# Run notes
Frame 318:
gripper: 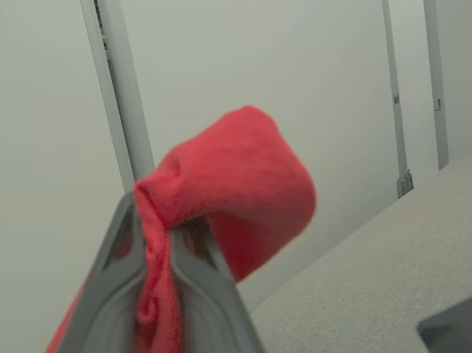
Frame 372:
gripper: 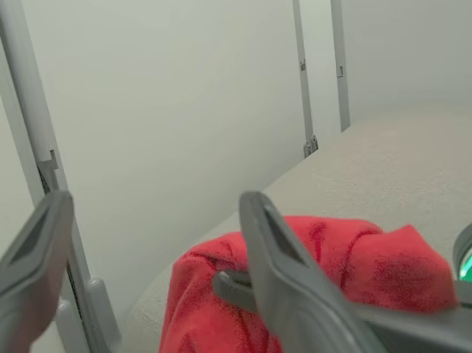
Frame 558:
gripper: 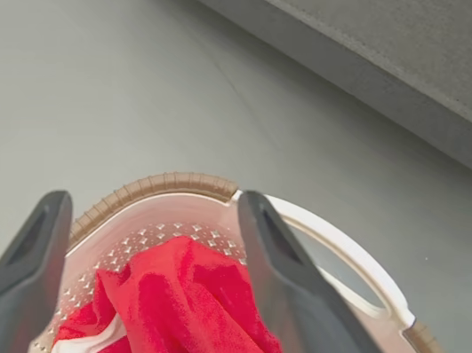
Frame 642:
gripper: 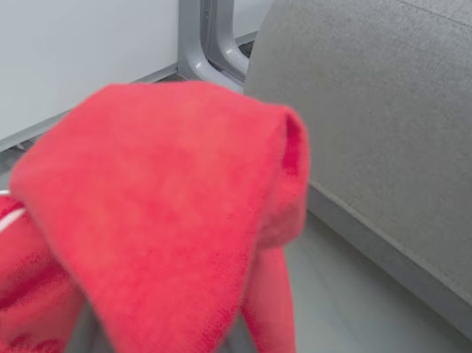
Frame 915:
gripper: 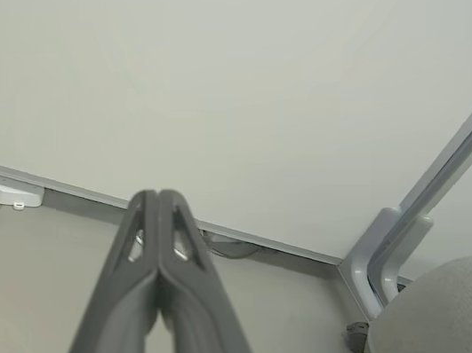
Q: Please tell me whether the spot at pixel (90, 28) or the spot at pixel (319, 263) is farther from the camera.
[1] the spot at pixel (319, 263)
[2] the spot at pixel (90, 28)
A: 1
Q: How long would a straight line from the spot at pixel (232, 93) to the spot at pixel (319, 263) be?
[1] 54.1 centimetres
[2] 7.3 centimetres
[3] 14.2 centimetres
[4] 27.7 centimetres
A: 1
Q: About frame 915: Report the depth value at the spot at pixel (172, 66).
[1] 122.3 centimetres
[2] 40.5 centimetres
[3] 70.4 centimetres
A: 3
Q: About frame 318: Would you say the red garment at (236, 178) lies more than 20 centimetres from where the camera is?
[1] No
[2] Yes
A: 1
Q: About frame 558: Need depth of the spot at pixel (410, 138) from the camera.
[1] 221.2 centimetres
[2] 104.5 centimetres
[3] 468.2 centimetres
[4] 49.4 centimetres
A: 4
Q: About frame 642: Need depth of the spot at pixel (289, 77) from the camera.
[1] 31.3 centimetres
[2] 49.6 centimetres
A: 2
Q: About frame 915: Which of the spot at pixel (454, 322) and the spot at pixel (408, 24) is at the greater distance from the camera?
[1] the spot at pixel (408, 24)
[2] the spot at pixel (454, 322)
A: 1
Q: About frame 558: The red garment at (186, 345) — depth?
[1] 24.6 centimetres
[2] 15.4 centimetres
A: 1
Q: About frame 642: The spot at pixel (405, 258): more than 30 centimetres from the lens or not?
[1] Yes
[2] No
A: 1
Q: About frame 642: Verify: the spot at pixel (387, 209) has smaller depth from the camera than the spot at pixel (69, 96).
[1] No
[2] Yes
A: 2
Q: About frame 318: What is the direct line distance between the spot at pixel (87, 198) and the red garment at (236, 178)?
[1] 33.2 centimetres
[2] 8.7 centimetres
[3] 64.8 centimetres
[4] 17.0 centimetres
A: 3
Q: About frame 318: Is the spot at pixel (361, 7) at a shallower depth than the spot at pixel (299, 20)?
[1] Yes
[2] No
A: 2
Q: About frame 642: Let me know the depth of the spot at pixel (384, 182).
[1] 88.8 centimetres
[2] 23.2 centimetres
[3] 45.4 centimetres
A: 3
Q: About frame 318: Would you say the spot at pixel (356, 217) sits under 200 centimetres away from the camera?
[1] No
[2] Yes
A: 2
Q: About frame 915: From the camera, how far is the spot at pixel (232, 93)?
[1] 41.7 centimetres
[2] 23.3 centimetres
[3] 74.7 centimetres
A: 3
